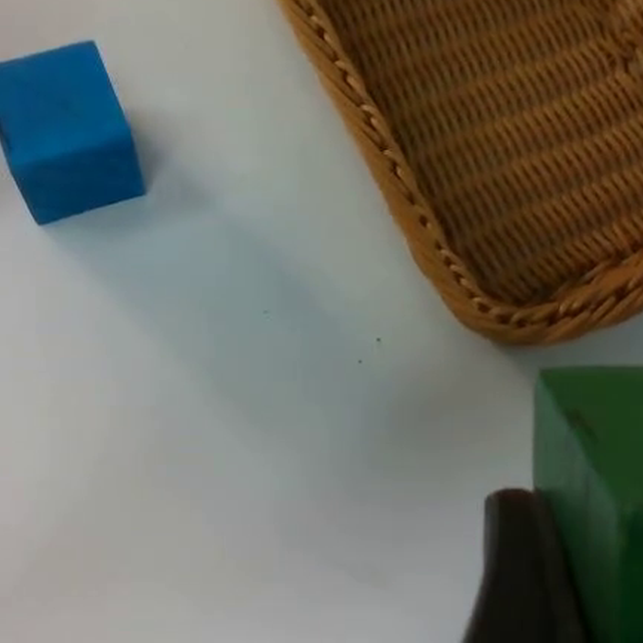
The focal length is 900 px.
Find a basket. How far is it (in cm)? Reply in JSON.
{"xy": [588, 131], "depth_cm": 44.3}
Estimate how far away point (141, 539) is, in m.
0.36
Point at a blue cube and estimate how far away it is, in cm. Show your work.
Pixel: (60, 122)
Edges: (38, 54), (89, 208)
Size in pixels = sqrt((89 - 38)^2 + (208 - 54)^2) = 162 px
True size: about 6.6 cm
Distance = focal length * true size / size in pixels = 900 * 6.6 / 162 = 36.7 cm
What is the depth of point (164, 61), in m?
0.44
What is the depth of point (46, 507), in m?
0.36
